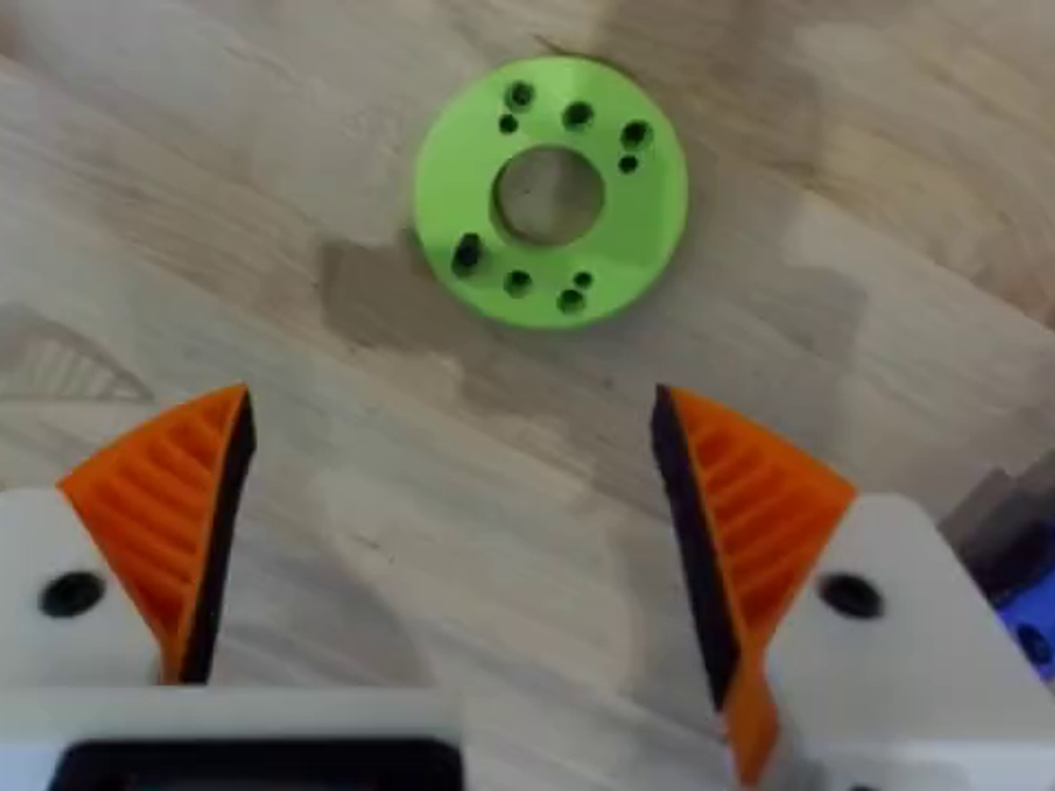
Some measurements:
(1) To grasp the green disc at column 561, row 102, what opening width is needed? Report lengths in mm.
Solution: To fit around the green disc at column 561, row 102, the fingers should spread 87 mm.
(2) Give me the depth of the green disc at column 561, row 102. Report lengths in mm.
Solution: Seen from the camera, the green disc at column 561, row 102 lies at a depth of 248 mm.
